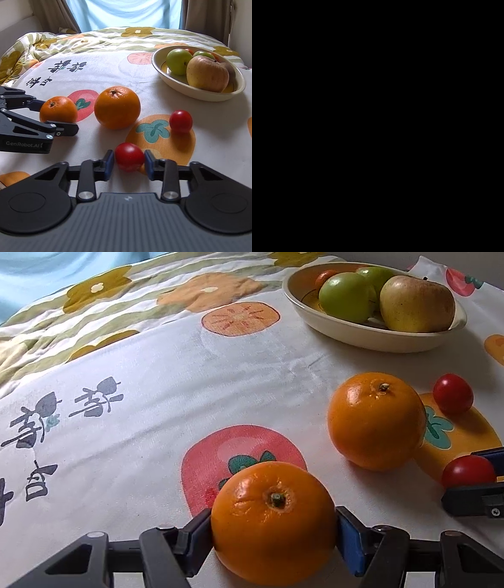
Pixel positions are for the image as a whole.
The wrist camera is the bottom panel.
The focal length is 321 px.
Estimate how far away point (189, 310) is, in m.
0.737
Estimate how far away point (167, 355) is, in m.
0.286
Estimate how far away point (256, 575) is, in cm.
12.2
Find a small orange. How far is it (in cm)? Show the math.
Location: (273, 522)
Endpoints: (211, 523), (336, 523)
Apparent span = 336 − 211 = 125 px
Physical span ≈ 5.1 cm
Depth = focal length × physical span / apparent span = 321 × 5.1 / 125 = 13.1 cm
